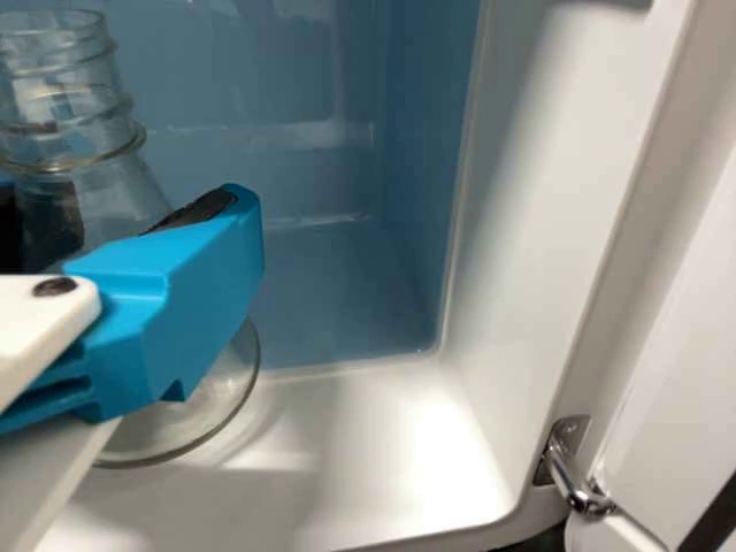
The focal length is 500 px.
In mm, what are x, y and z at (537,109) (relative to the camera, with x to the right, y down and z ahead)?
(46, -44, 134)

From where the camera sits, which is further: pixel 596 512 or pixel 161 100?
pixel 161 100

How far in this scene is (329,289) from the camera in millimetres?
281

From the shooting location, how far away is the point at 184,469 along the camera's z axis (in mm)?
193

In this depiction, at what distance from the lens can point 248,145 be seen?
0.30 metres

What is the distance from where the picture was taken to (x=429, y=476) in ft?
0.62

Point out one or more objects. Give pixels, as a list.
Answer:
- flask [69,138]

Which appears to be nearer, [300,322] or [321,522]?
[321,522]

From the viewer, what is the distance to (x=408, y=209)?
0.26 m

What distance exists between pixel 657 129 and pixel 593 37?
0.03m

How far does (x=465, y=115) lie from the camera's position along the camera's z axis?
17.8 centimetres

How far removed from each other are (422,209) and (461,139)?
5.8 centimetres

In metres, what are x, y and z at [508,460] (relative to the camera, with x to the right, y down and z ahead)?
(0.050, 0.064, 0.175)

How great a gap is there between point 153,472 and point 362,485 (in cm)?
7.9

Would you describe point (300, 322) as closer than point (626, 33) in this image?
No

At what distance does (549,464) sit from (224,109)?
0.800 ft

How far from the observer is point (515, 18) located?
5.48 inches

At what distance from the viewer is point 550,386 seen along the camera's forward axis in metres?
0.14
